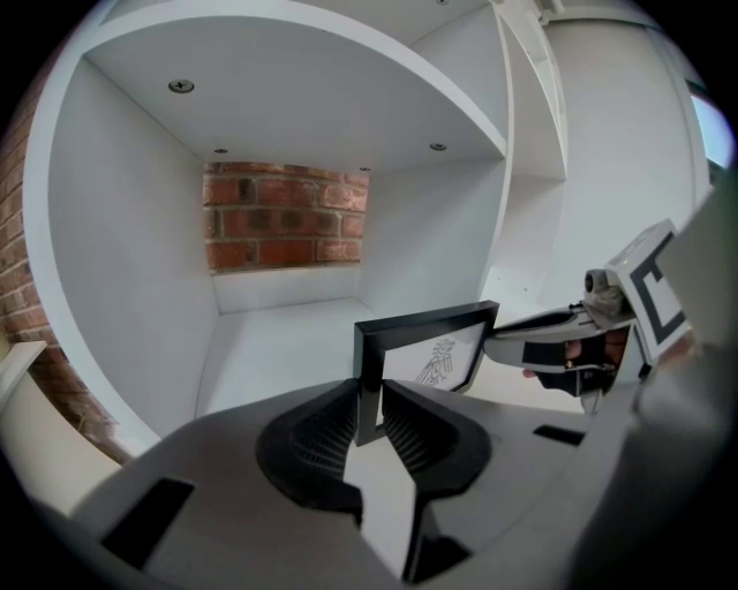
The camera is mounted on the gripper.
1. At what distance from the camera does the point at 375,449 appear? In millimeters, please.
117 millimetres.
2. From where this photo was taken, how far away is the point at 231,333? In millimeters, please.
About 202 millimetres from the camera.
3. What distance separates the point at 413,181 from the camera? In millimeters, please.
Its depth is about 190 millimetres.
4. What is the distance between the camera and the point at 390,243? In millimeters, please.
Approximately 244 millimetres.
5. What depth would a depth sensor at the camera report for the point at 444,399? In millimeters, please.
Roughly 72 millimetres from the viewpoint.
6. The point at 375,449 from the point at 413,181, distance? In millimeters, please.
Close to 285 millimetres.
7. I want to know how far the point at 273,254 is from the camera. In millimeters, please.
Estimated at 323 millimetres.
